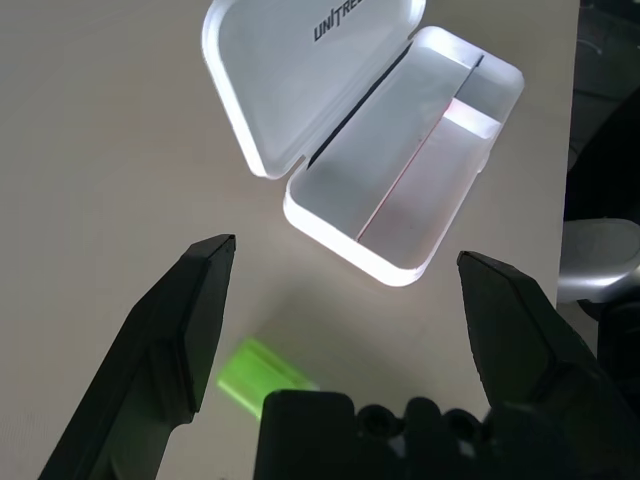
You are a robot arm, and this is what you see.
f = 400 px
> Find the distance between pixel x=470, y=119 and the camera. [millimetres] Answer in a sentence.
The distance between the lens and pixel x=470, y=119 is 262 mm.
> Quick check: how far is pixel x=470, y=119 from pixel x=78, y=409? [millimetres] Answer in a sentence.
The straight-line distance between pixel x=470, y=119 and pixel x=78, y=409 is 265 mm.
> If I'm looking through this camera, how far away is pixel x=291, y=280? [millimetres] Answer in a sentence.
The picture puts pixel x=291, y=280 at a depth of 202 mm.
